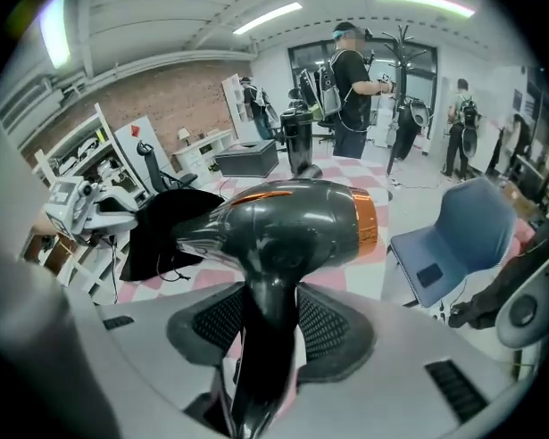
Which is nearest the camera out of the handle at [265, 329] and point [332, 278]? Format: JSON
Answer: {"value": "handle at [265, 329]"}
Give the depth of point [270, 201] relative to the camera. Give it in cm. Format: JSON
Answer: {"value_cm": 9.9}
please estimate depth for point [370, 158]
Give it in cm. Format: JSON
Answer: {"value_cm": 207.8}
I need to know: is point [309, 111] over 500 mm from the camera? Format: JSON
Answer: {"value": false}
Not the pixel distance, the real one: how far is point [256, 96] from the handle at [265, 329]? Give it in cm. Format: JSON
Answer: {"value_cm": 344.4}
